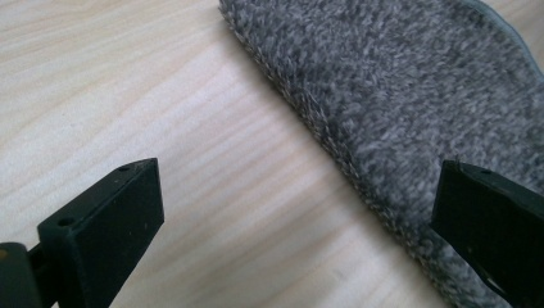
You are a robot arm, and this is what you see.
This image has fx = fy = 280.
**So how far away from us is the spot at (23, 230) in this picture?**
10.7cm.

**So how far away from us is the spot at (470, 40) in this picture?**
16.1cm.

**So how far away from us is the spot at (408, 159) in this picture?**
12.6cm.

**So how far away from us is the spot at (103, 247) in this picture?**
6.2cm.

**So how far away from us is the spot at (398, 91) in this picture?**
14.4cm.

